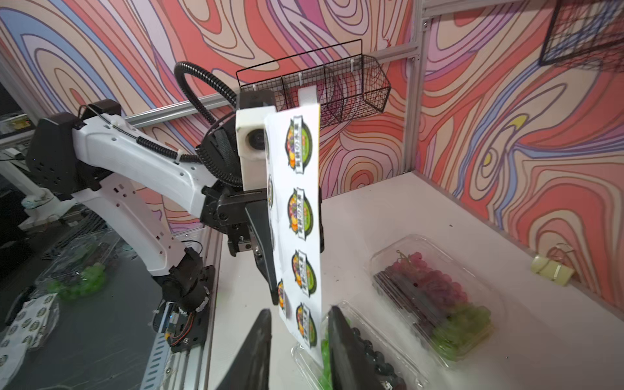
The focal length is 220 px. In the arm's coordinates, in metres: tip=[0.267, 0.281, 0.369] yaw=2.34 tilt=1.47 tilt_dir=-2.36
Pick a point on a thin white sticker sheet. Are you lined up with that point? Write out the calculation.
Thin white sticker sheet: at (293, 126)
Spot straight below the gripper: (306, 335)
Offset right in the picture ≈ 0.005 m, ignoring height (the point only appears left of the landing spot because of the viewpoint)
Offset up in the picture ≈ 0.034 m
Picture right, in the arm's axes = (cos(yaw), sin(yaw)) = (cos(2.34), sin(2.34)) = (-0.696, 0.718)
Picture up, in the arm's axes = (-sin(yaw), cos(yaw)) = (-0.718, -0.696)
Move = offset right * picture right + offset up * picture up = 0.005 * (-0.696, 0.718) + 0.034 * (-0.718, -0.696) = (-0.028, -0.020) m
Goal = tip + move = (0.267, 0.281) + (-0.028, -0.020) = (0.239, 0.261) m
Length of the move = sqrt((-0.028)^2 + (-0.020)^2) = 0.034 m
Lined up (within 0.02 m)? 0.034 >= 0.02, so no
